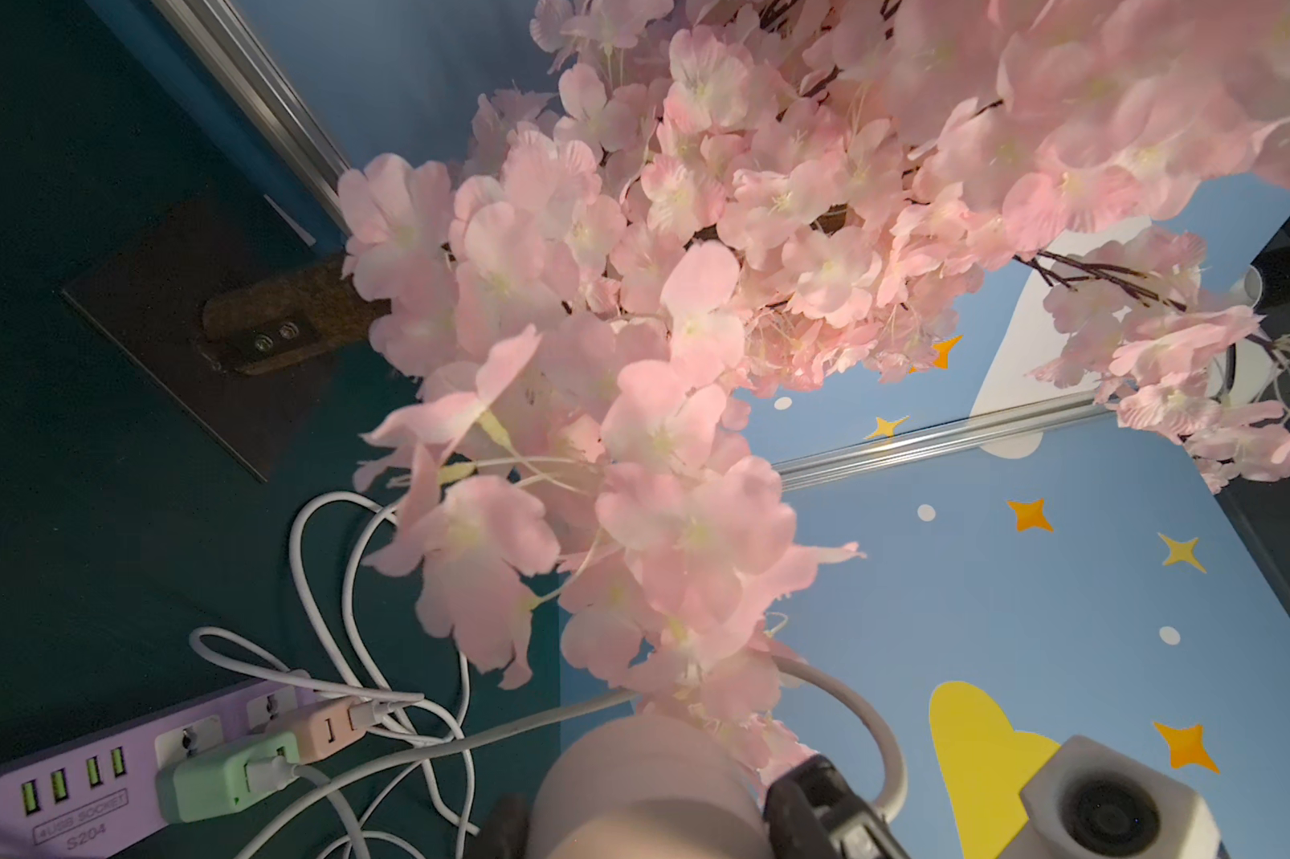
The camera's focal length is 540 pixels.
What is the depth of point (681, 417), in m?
0.129
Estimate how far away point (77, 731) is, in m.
0.258
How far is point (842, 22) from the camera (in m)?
0.228
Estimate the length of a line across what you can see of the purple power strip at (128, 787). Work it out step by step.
True span: about 5.0 cm
Endpoints: (108, 729), (145, 837)
Span in pixels = sqrt((145 - 108)^2 + (837 - 729)^2) = 114 px
